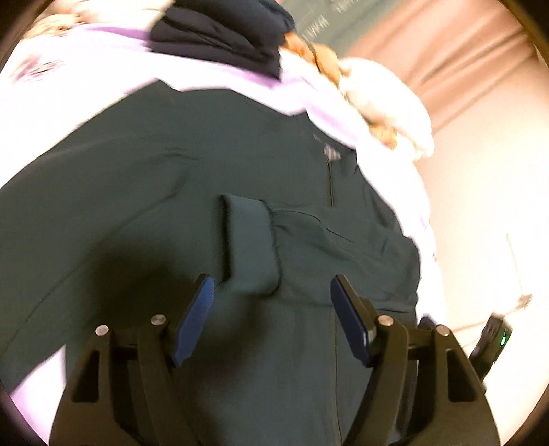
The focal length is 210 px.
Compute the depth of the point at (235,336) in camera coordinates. 133 mm
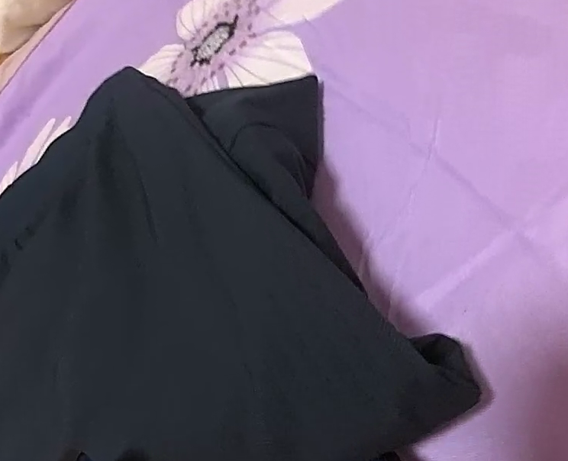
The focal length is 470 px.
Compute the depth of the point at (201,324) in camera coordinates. 143 mm
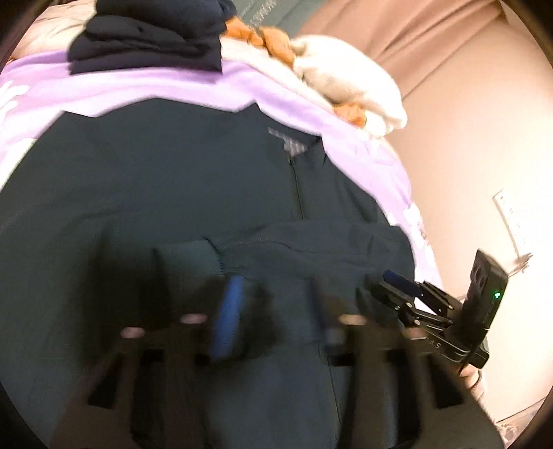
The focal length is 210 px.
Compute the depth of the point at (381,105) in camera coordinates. 506 mm
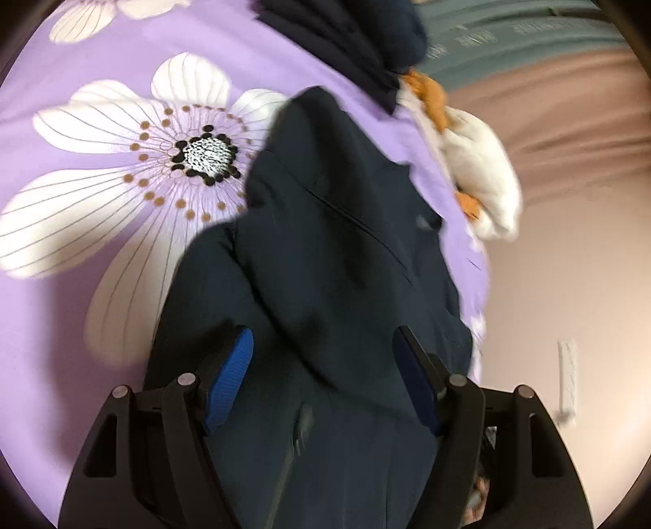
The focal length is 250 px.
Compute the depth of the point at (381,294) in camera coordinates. 161 mm
